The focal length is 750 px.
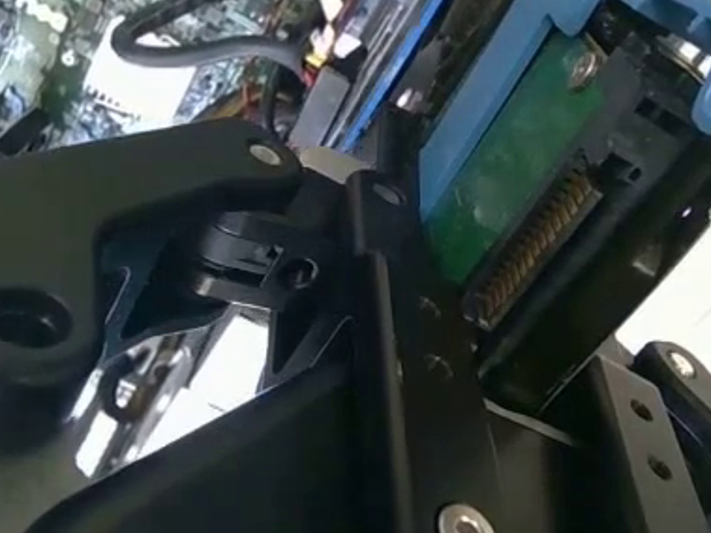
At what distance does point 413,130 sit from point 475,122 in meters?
0.030

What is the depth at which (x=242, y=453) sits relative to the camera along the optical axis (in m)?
0.074

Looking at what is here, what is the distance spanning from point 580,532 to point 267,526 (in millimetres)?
39

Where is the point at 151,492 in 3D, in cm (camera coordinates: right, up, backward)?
(-1.7, -1.9, -6.7)

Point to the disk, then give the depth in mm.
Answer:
[516,162], 109 mm

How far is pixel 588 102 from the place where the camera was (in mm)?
97

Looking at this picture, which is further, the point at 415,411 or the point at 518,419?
the point at 518,419

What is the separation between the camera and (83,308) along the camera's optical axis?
7.3cm

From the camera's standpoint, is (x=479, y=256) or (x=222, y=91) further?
(x=222, y=91)

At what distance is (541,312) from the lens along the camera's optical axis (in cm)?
10.1

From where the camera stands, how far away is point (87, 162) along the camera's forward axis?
9.0cm

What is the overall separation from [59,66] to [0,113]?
4.3 centimetres

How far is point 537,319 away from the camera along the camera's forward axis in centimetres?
10.2

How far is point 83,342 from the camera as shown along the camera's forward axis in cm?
7.1

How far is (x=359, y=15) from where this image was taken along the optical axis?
286mm

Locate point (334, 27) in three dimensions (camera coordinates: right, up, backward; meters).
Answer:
(-0.008, 0.097, -0.296)

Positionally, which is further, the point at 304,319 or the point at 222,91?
the point at 222,91

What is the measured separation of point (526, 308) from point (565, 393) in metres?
0.015
